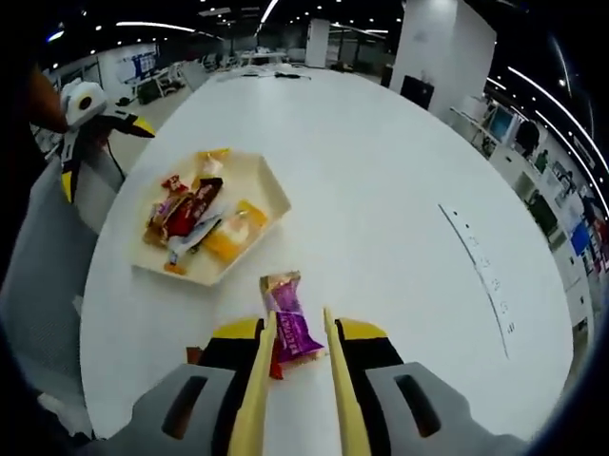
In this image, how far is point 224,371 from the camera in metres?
0.055

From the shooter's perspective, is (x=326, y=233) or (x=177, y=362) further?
(x=326, y=233)

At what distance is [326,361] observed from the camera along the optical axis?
0.150 m

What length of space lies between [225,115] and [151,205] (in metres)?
0.359

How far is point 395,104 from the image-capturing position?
2.339 ft

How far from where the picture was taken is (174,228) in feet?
0.654

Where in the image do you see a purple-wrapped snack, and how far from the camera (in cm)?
[290,323], 15.4 cm

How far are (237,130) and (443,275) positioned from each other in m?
0.469

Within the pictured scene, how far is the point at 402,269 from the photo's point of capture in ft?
0.699

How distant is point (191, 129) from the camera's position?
403mm

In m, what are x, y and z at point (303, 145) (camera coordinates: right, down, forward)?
(0.004, -0.165, 0.359)

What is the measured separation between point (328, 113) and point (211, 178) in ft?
1.354

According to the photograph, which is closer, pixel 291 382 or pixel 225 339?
pixel 225 339

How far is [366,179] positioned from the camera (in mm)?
312

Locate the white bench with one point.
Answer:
(381, 190)

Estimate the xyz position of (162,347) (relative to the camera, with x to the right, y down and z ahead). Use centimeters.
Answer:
(-13.5, 11.3, 13.7)

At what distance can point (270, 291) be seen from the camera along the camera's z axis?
0.577 feet

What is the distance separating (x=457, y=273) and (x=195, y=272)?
0.324 meters

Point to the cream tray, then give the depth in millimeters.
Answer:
(271, 195), 242 millimeters

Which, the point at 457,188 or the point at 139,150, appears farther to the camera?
the point at 139,150
